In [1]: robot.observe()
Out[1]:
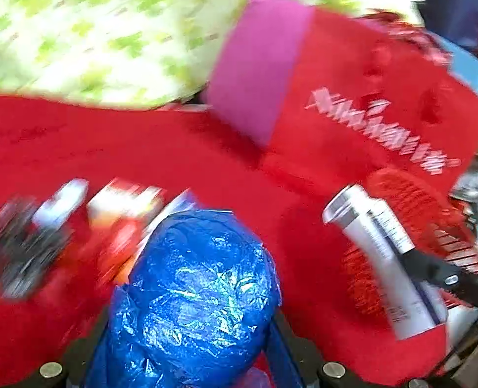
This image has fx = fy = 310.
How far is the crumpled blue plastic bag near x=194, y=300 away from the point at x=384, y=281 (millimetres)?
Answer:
About 174 mm
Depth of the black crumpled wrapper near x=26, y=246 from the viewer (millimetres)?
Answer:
About 277 mm
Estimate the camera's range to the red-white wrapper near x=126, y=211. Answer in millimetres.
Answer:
About 366 mm
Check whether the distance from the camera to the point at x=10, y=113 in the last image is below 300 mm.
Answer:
No
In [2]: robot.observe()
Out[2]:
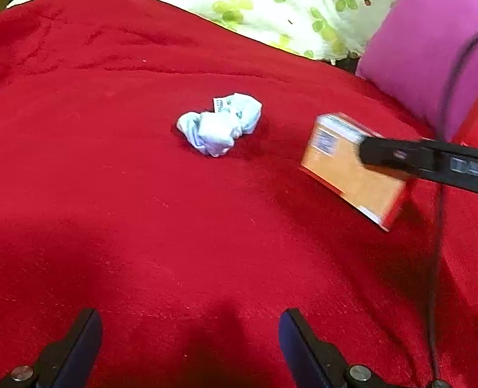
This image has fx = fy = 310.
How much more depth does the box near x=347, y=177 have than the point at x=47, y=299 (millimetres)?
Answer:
About 101 mm
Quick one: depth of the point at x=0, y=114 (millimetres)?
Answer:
About 230 mm
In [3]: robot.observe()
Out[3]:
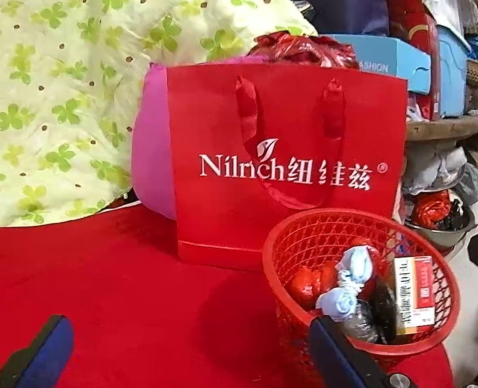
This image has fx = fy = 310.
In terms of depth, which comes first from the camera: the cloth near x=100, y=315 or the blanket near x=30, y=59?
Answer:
The cloth
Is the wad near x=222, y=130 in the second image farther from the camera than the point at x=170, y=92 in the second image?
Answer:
No
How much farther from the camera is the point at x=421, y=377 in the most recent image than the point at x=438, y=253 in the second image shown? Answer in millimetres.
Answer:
74 mm
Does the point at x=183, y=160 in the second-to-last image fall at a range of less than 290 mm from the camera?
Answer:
Yes
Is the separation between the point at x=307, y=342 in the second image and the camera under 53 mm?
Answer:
No
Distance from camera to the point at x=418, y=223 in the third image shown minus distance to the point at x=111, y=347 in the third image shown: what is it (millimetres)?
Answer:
About 841 mm
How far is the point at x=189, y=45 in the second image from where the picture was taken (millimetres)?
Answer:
About 444 mm
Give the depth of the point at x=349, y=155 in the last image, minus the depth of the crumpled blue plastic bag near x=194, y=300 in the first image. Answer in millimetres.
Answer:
324 mm
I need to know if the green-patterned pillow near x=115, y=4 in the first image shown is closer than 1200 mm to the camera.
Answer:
Yes
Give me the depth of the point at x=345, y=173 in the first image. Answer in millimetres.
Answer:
About 521 mm
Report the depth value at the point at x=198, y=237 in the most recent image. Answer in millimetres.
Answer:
About 505 mm
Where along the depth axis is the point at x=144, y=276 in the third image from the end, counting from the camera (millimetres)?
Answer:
About 101 mm
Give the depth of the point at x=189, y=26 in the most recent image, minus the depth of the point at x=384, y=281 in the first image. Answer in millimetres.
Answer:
472 mm
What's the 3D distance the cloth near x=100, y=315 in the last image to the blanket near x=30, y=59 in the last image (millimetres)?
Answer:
About 908 mm
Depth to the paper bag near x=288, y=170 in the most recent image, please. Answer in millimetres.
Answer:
About 445 mm
